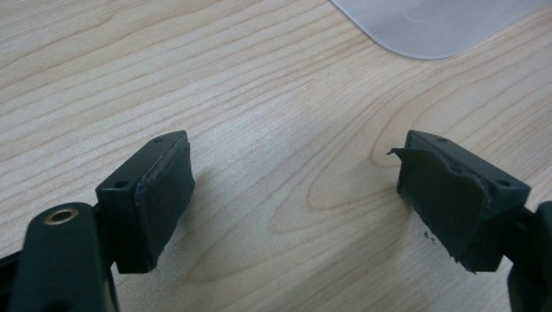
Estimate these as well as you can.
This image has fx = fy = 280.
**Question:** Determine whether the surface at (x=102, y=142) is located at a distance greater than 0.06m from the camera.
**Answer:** yes

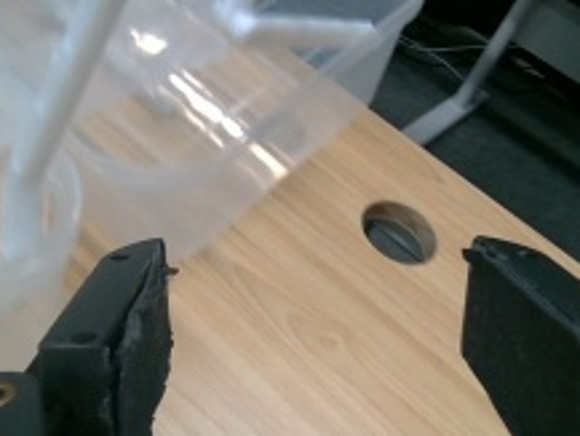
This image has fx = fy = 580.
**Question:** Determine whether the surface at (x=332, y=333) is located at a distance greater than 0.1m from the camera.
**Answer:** yes

